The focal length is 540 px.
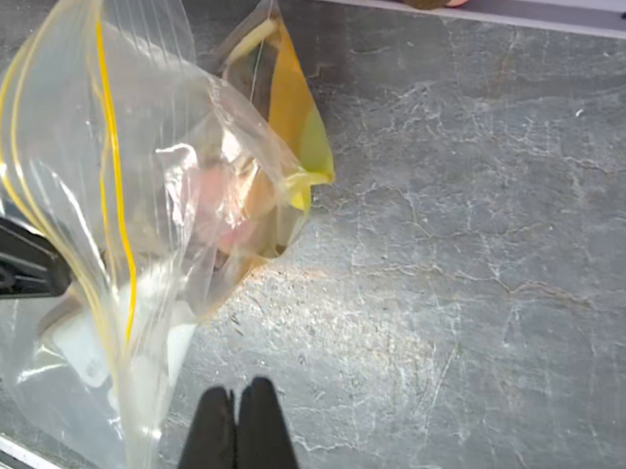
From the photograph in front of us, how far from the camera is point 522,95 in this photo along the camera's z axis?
249 mm

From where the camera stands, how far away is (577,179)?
25.5cm

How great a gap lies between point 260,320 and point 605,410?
0.16 meters

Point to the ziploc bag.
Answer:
[138, 172]

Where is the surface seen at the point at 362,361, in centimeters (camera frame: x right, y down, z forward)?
(2.1, 5.6, 29.4)

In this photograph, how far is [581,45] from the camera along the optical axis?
9.47 inches

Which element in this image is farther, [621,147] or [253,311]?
[253,311]

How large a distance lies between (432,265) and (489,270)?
0.03 metres

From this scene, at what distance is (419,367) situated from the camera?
0.948 ft

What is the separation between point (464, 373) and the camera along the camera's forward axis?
0.937 feet

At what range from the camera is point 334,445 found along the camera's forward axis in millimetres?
308

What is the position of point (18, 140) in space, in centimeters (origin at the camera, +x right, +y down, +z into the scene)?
(-7.4, -2.2, 12.5)

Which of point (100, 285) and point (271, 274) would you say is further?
point (271, 274)

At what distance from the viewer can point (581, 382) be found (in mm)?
277

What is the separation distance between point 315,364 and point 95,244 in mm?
184

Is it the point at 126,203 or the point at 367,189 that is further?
the point at 367,189

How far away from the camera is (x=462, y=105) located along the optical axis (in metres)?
0.26

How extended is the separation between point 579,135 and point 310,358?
0.16 metres
